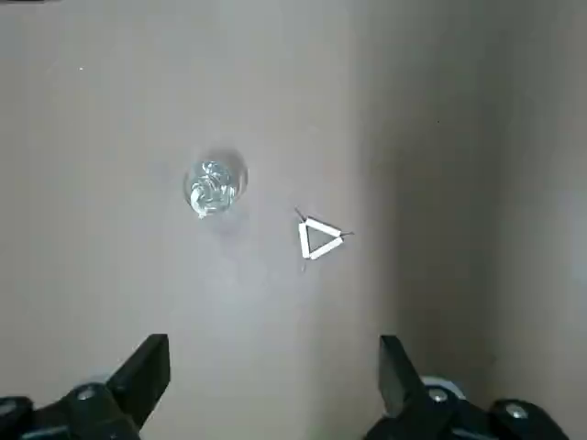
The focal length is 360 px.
Am I right that the spot at pixel (33,369) is closer to the camera than the spot at pixel (37,92), or not? Answer yes or no. -> No
I want to know how far the triangle at pixel (318,238) is from the camera. [centimeters] Roughly is fine. Leave out the unit. -> 56
what depth is the lamp at pixel (213,186) at
[centimeters] Roughly is fine. Leave out the unit. -> 51
How far from the camera would you say the spot at pixel (205,221) is, in centimeters? Roughly is fine. Leave out the unit. -> 57
Is the spot at pixel (405,390) more remote from the camera than the spot at pixel (356,61)? Answer yes or no. -> No
What distance separates the spot at pixel (543,311) from the camera, in centimeters? Roughly is fine. Leave out the unit. -> 56
depth from camera for the spot at pixel (470,208)
[centimeters] Roughly is fine. Leave out the unit. -> 54
